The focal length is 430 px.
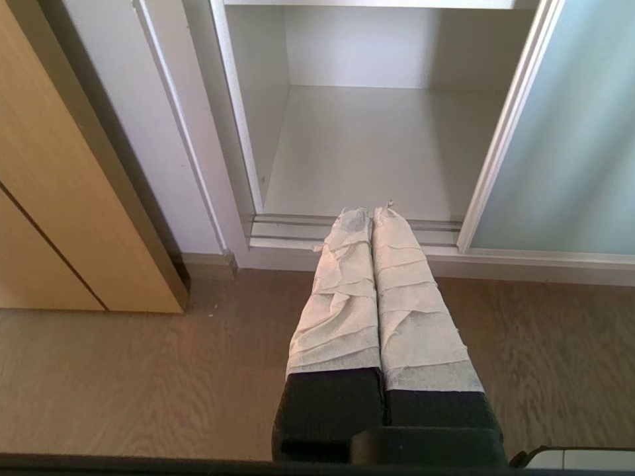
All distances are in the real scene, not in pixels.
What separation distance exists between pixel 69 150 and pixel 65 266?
275 millimetres

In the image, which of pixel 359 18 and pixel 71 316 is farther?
pixel 359 18

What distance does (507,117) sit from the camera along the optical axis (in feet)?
1.953

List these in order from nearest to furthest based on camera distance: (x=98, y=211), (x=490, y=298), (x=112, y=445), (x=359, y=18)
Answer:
1. (x=98, y=211)
2. (x=112, y=445)
3. (x=490, y=298)
4. (x=359, y=18)

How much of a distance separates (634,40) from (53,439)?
3.305 ft

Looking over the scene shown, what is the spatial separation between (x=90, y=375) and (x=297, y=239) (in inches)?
17.50

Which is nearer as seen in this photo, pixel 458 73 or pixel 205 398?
pixel 205 398

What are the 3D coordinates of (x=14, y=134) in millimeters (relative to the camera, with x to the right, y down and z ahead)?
(-326, -111, 469)

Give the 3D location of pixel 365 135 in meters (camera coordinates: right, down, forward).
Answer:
(0.119, -0.252, 1.061)

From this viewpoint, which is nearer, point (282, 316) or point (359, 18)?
point (282, 316)

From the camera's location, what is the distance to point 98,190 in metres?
0.534

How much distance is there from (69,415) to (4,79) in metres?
0.559

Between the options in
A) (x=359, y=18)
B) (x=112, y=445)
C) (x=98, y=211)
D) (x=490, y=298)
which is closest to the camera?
(x=98, y=211)

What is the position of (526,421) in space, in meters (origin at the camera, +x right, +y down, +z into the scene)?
(0.350, 0.307, 0.706)

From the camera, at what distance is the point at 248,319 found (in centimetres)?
82.2

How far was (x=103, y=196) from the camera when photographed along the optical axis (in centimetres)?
54.2

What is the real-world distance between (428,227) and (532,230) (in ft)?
0.629

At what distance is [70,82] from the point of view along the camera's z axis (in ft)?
1.452

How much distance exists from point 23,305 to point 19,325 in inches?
1.99

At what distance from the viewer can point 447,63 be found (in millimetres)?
1124

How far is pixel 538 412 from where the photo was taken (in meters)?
0.716

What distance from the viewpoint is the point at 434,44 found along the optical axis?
3.566ft

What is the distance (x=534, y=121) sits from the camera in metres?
0.602
